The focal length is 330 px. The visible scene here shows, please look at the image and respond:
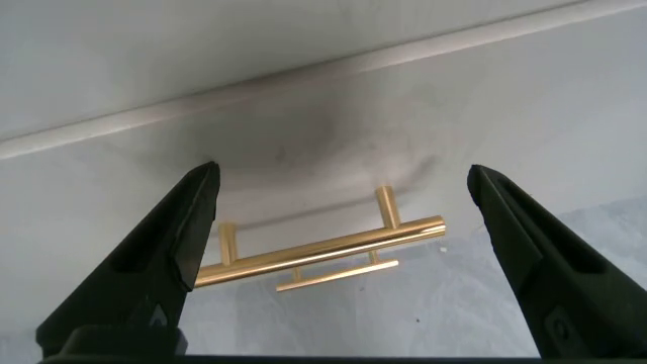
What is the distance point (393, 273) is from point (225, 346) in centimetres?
35.5

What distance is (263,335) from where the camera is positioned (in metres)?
0.633

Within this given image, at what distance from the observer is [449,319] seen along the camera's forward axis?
0.583m

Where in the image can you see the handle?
(324, 248)

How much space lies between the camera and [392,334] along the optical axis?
59.1cm

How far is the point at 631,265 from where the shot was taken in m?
0.566

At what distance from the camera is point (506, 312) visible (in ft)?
1.875

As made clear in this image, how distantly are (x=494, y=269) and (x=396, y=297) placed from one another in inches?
7.32

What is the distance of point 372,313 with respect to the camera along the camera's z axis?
0.607 metres

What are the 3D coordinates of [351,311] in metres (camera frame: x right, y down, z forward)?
(0.056, 0.242, 0.618)

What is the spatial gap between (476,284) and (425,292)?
93mm

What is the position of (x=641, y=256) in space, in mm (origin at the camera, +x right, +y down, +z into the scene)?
(562, 128, 571)

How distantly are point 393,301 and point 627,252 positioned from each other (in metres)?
0.421

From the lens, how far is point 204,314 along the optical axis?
66.7 centimetres

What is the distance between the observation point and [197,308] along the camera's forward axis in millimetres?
669
